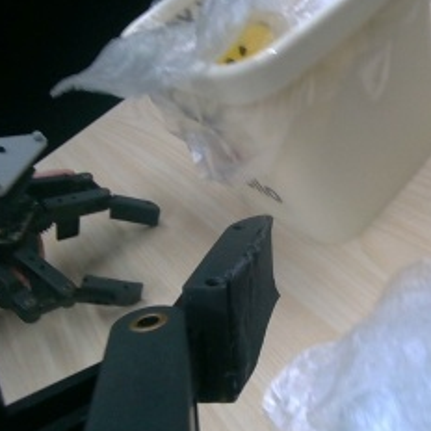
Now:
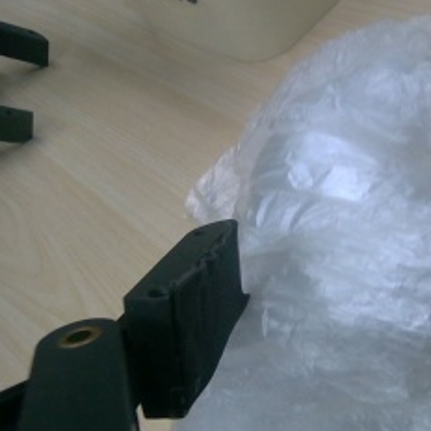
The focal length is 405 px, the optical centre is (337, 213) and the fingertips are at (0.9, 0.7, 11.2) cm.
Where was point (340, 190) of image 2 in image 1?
out of view
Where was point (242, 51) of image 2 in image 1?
[319, 237]
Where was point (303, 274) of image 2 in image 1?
out of view
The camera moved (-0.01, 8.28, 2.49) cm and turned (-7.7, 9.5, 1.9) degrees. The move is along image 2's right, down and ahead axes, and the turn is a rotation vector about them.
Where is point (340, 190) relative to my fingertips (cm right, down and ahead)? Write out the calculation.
Match in image 1: out of view, so can't triangulate
Estimated depth ≈ 10.4 cm
Right of the camera = (x - centre x) * depth / focal length = (340 - 337) * 10.4 / 405 = 0.1 cm
Down from the camera = (y - centre y) * depth / focal length = (190 - 213) * 10.4 / 405 = -0.6 cm
Offset = (right, down, depth) - fingertips = (0.1, -0.6, 10.4) - (0.9, 0.7, 11.2) = (-0.8, -1.3, -0.8) cm
Between the fingers? maybe
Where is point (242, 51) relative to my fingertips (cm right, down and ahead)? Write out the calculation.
Match in image 1: (319, 237)
Lens distortion: small
Without the rotation = (319, 237) rotated by (7.7, -9.5, -1.9) degrees = (250, 184)
Shift in y = 184 - 51 = 133 px
Pixels from centre = 184 - 213 = -29 px
Depth = (focal length * move down - pixels from centre * move ahead) / shift = (405 * 8.28 - (-29) * 2.49) / 133 = (3353.4 - (-72.21)) / 133 = 3425.61 / 133 = 25.8 cm
Right of the camera = (x - centre x) * depth / focal length = (242 - 337) * 25.8 / 405 = -6.1 cm
Down from the camera = (y - centre y) * depth / focal length = (51 - 213) * 25.8 / 405 = -10.3 cm
Offset = (right, down, depth) - fingertips = (-6.1, -10.3, 25.8) - (0.9, 0.7, 11.2) = (-7.0, -11.0, 14.6) cm
Between the fingers? no
